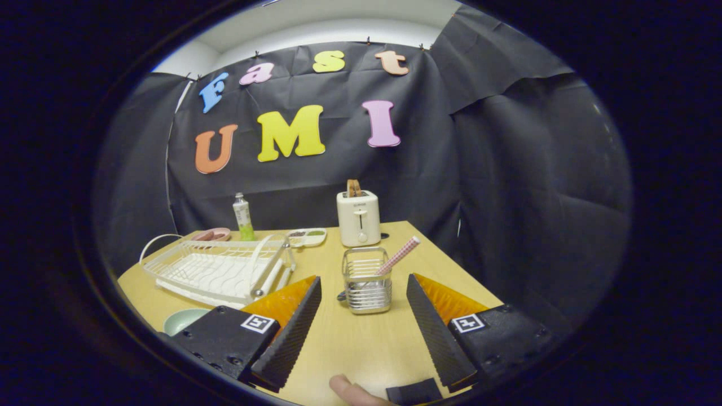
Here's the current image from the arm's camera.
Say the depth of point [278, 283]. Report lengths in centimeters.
31.6

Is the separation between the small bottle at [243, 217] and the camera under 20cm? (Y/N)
N.

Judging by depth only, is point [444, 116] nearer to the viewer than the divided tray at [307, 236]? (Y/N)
N.

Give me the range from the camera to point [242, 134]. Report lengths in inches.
27.4

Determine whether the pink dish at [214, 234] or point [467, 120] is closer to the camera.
pink dish at [214, 234]

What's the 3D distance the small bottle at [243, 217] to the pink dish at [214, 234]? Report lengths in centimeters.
26.3

